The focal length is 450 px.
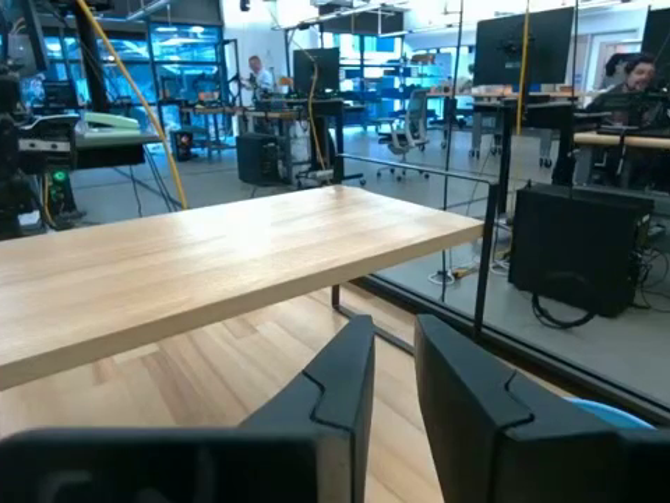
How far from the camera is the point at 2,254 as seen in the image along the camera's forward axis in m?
0.303

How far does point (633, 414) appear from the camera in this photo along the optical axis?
0.341m

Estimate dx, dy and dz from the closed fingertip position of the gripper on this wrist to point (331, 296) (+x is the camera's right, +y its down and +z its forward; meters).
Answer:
(-0.019, 0.037, 0.462)

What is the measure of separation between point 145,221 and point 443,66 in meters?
3.967

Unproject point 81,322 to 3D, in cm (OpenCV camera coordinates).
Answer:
(-11.6, 3.2, 21.3)

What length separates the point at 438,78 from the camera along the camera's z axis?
12.729 feet

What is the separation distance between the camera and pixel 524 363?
407mm

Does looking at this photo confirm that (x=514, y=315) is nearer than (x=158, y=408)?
No

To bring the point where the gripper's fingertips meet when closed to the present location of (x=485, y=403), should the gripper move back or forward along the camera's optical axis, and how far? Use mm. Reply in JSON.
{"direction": "back", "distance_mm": 44}

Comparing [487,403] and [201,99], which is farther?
[201,99]

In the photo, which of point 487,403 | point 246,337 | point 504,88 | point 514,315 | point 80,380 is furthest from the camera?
point 504,88

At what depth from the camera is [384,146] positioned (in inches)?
162.12

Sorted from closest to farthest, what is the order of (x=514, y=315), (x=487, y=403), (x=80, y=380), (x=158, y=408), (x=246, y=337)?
(x=487, y=403) → (x=158, y=408) → (x=80, y=380) → (x=246, y=337) → (x=514, y=315)

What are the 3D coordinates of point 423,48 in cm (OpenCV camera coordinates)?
(77.9, -177.2, 392.7)

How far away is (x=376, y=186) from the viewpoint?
3.812m

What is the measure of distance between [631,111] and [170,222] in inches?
91.51

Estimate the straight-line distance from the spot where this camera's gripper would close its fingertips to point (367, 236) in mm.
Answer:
225

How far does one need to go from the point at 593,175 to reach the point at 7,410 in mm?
2470

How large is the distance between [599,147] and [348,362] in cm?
246.5

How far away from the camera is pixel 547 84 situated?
225.1 cm

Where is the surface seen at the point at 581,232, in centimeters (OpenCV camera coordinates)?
(104.3, -8.0, 186.2)

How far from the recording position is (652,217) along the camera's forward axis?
6.399ft

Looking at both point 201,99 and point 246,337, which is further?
point 201,99

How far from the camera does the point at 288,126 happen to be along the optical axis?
385.5 centimetres

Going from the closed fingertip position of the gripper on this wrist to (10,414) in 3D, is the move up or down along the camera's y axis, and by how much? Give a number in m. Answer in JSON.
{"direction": "down", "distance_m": 0.110}

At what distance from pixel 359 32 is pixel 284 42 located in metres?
0.692

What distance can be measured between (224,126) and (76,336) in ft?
13.648
